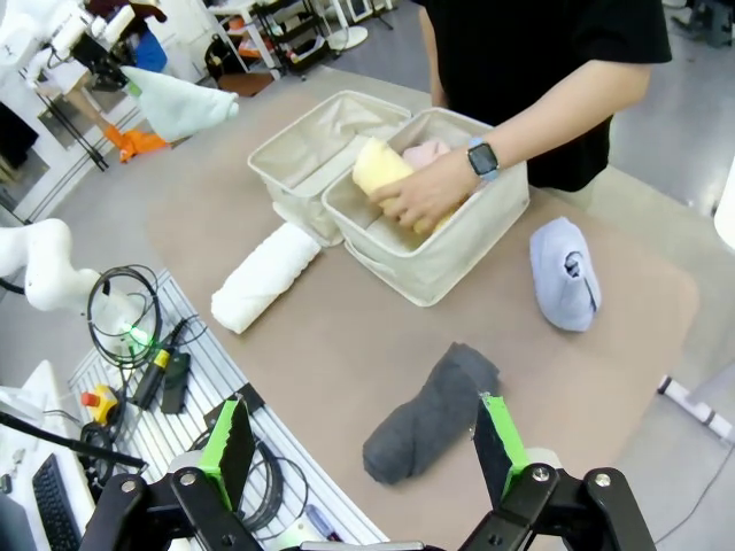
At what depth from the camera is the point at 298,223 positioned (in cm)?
81.5

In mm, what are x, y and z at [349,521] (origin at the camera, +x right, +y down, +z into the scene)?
(-33, 407, 639)

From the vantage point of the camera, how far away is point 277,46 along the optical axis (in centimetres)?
268.0

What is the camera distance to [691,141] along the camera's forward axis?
1.691 m

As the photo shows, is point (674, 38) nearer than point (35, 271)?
No

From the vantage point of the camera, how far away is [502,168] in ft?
1.752

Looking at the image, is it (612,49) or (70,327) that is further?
(70,327)

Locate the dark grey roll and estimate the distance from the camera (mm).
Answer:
[431, 414], 493 mm

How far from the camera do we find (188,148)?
2.915m

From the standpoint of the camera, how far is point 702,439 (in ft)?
3.550

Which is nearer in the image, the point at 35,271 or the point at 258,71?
the point at 35,271

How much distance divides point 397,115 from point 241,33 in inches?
112.33

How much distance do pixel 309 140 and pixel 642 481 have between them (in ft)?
4.818

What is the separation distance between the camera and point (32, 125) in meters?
2.866

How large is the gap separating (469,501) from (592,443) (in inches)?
7.11

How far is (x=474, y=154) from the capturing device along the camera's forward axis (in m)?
0.527

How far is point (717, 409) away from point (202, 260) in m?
1.723

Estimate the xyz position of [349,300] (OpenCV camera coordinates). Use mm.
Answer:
(-33, 26, 704)
